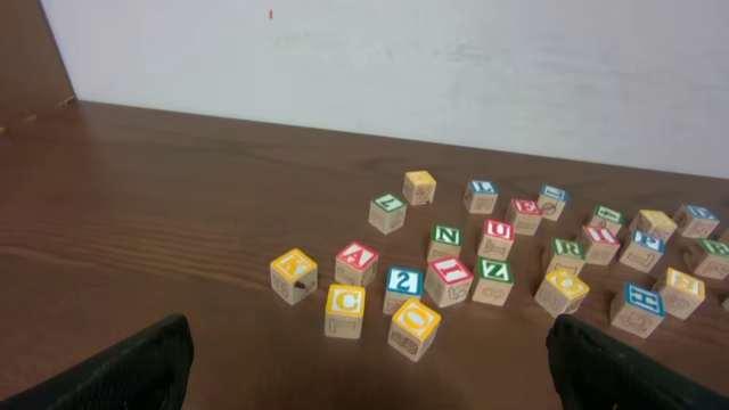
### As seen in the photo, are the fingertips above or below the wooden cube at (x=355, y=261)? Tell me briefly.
The fingertips appear below the wooden cube at (x=355, y=261) in the photo.

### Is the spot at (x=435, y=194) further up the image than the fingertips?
Yes.

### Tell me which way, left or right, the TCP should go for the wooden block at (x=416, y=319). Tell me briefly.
Right for the wooden block at (x=416, y=319).

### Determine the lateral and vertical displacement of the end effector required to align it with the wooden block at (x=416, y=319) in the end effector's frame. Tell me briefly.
It's 3.8 cm right and 13.2 cm down.

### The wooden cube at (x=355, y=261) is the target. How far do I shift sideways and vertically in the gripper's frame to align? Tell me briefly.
Shift 1.0 cm left and 11.8 cm down.

